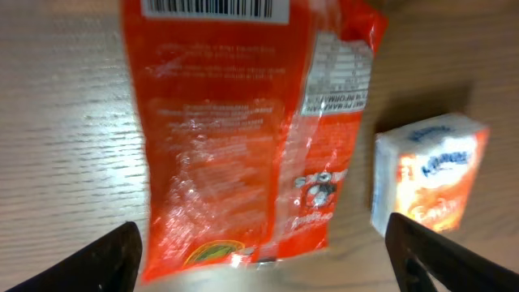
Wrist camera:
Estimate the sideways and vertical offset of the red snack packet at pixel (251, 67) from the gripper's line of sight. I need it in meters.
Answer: 0.002 m left, 0.055 m up
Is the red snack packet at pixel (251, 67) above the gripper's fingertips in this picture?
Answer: yes
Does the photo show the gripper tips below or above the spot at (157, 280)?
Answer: above
